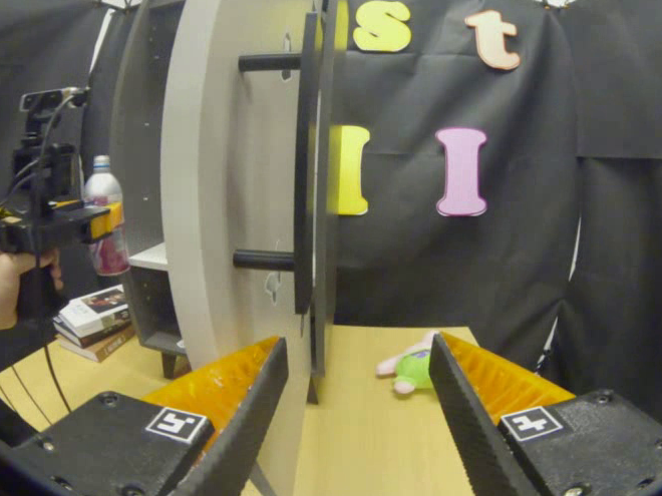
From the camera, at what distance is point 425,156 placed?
78.0 centimetres

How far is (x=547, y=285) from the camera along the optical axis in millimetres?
799

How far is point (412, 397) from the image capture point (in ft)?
1.805

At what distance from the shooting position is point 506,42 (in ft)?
2.132

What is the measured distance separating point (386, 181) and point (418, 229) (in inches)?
6.59

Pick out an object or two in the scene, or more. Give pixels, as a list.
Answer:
- open cabinet door (231, 179)
- black bar handle (307, 160)

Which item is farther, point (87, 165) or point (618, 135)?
point (87, 165)

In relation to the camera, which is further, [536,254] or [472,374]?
[536,254]

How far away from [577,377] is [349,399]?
28.26 inches

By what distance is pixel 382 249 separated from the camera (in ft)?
2.806

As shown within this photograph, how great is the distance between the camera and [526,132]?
712 mm

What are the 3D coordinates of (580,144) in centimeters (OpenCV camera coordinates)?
(72.0, -32.1, 67.9)

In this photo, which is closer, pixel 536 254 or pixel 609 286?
pixel 609 286

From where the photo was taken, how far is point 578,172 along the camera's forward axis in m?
0.704

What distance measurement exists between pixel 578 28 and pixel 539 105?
369 millimetres

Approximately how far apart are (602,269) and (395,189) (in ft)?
2.097

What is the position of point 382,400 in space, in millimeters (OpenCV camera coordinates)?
(92, 336, 552)

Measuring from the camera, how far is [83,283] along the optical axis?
0.792m
